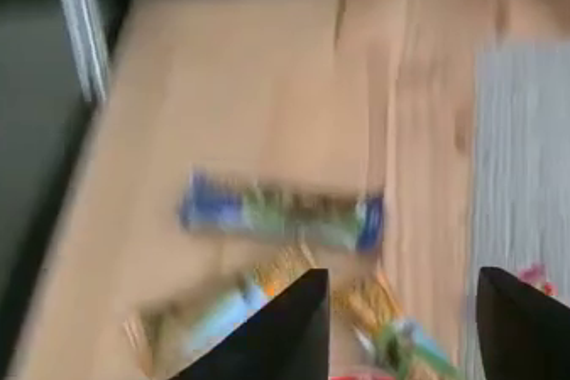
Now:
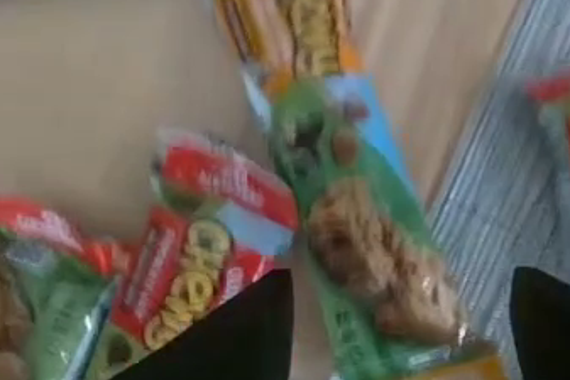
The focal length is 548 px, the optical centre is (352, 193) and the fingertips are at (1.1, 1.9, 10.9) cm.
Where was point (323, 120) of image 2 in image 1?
[396, 340]
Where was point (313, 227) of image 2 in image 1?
out of view
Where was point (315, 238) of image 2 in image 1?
out of view
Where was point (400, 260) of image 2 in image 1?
out of view
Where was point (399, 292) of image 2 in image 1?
out of view
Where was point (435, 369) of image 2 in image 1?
out of view
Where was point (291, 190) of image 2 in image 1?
[393, 376]
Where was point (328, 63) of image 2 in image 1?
[391, 315]
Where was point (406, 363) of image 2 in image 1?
out of view
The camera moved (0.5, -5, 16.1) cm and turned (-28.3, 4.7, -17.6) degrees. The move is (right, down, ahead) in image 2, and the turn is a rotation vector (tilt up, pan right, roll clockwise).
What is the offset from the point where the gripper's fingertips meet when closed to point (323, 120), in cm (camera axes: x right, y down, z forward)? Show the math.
Match in image 1: (396, 340)
Lens distortion: small
Corrected for the turn = (396, 340) rotated by (28.3, -4.7, 17.6) degrees = (346, 67)
Disparity in y = 67 - 120 = -53 px
Pixels from centre = 67 - 193 = -126 px
Depth = (focal length * move down - pixels from centre * move ahead) / disparity = (548 * (-5) - (-126) * 16.1) / (-53) = (-2740 - (-2028.6)) / (-53) = -711.4 / (-53) = 13.4 cm
Right of the camera = (x - centre x) * depth / focal length = (323 - 352) * 13.4 / 548 = -0.7 cm
Down from the camera = (y - centre y) * depth / focal length = (120 - 193) * 13.4 / 548 = -1.8 cm
From the fingertips = (right, down, depth) - fingertips = (-0.7, -1.8, 13.4) - (1.1, 1.9, 10.9) = (-1.8, -3.7, 2.5) cm
If I closed now, would that point be between the fingertips? no
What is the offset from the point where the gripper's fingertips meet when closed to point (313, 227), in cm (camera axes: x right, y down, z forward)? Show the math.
Match in image 1: out of view, so can't triangulate
Depth ~ 13.4 cm
Right of the camera = (x - centre x) * depth / focal length = (313 - 352) * 13.4 / 548 = -1.0 cm
Down from the camera = (y - centre y) * depth / focal length = (227 - 193) * 13.4 / 548 = 0.8 cm
From the fingertips = (right, down, depth) - fingertips = (-1.0, 0.8, 13.4) - (1.1, 1.9, 10.9) = (-2.1, -1.1, 2.5) cm
If I closed now, would that point be between the fingertips? no
